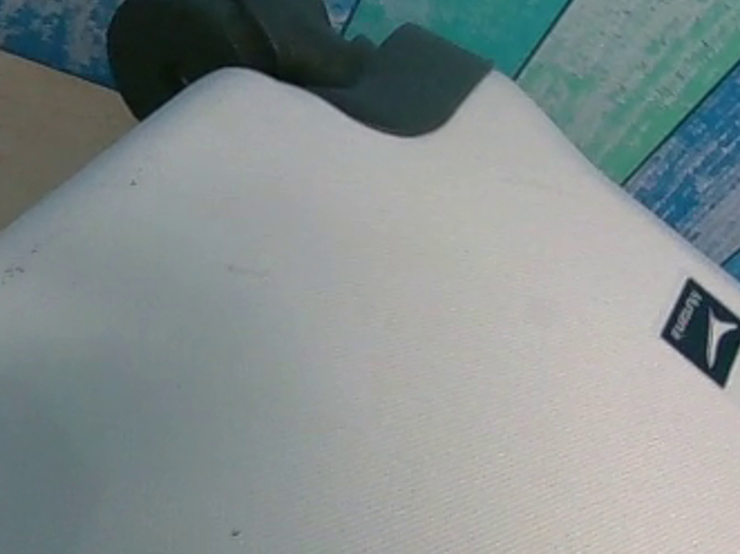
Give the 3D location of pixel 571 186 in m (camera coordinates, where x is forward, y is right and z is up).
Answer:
(0.241, 0.052, 0.023)

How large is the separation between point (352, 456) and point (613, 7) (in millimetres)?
358

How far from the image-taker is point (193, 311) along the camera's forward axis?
16.7 cm

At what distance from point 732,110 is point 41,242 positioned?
0.43 metres

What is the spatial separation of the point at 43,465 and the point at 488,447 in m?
0.09

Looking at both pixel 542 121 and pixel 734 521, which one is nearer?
pixel 734 521

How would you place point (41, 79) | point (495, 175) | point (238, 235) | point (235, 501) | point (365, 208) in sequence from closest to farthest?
point (235, 501) < point (238, 235) < point (365, 208) < point (495, 175) < point (41, 79)

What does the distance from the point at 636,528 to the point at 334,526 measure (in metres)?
0.07

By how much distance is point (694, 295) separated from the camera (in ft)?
0.77

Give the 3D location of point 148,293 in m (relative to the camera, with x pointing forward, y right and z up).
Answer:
(0.164, -0.042, -0.003)

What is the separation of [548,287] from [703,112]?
0.33 meters

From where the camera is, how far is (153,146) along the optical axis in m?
0.18

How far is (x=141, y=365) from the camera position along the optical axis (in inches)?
6.13

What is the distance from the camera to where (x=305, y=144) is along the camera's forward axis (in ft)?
0.67

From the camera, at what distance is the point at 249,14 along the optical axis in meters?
0.24

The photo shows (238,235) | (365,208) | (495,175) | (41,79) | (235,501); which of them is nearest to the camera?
(235,501)

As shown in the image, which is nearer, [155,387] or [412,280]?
[155,387]

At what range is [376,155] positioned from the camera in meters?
0.21

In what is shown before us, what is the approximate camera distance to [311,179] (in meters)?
0.20

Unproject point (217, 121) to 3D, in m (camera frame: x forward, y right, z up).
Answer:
(0.196, -0.034, 0.034)

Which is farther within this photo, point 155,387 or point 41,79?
point 41,79

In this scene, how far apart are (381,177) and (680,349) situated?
0.279 feet

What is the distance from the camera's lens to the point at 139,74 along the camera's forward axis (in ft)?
0.88
